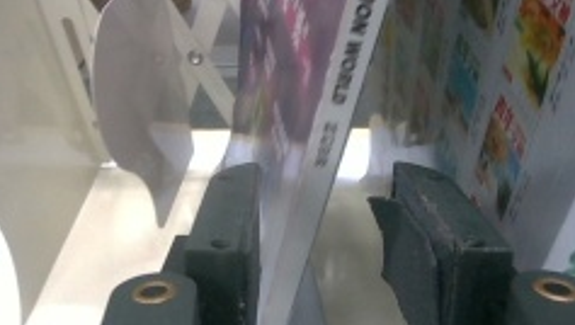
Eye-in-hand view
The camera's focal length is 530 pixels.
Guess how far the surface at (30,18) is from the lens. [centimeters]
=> 29.1 cm
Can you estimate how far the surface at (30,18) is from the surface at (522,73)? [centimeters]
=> 26.6 cm
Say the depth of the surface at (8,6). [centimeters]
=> 27.1 cm
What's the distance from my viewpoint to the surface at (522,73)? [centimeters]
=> 12.3 cm
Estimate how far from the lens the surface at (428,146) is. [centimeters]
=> 20.0 cm
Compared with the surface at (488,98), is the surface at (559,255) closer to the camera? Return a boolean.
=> true
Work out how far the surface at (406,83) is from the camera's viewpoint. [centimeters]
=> 22.7 cm
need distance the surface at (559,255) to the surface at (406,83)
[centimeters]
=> 12.8 cm
